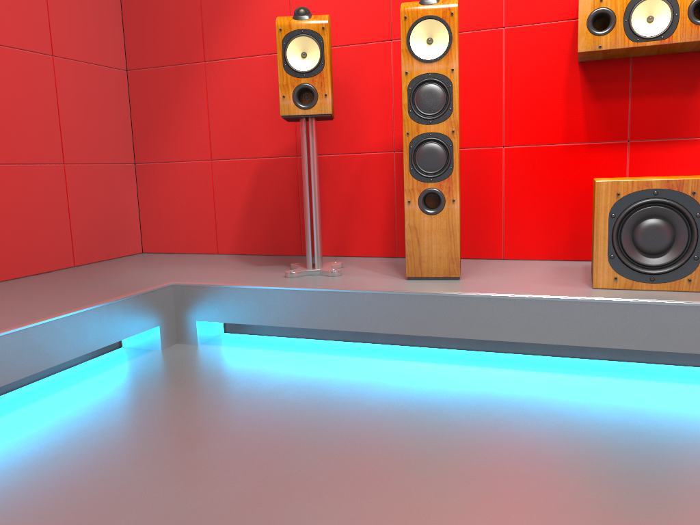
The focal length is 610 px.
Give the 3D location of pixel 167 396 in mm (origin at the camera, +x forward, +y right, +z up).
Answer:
(1879, -567, -414)

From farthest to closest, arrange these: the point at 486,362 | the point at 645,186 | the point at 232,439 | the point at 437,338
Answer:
the point at 437,338 → the point at 486,362 → the point at 645,186 → the point at 232,439

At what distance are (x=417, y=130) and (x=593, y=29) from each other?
763 mm

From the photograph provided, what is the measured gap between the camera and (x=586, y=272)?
235 cm

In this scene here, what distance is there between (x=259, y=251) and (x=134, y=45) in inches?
51.4

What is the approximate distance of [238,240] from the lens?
3.21 m

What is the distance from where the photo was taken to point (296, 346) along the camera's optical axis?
236 centimetres

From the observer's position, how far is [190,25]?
311 centimetres

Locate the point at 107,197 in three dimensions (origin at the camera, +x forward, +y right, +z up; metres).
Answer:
(3.18, -1.27, 0.34)

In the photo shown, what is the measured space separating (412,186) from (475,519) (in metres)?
1.34

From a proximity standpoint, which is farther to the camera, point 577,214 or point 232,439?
point 577,214

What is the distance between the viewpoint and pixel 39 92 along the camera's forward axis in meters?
2.77

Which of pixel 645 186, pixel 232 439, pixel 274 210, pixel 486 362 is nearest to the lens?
pixel 232 439

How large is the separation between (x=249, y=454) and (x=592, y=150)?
1891mm

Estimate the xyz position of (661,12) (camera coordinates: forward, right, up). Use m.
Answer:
(2.18, 1.12, 0.90)

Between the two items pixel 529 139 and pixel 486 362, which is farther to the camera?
pixel 529 139

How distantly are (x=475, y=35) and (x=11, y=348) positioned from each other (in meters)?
2.14

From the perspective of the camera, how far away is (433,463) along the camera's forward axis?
4.57ft

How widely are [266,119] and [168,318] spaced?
1.17 meters

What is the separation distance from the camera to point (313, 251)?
2600 millimetres

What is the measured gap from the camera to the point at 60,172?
2891mm

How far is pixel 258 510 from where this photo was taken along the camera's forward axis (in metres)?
1.22

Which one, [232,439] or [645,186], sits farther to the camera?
[645,186]
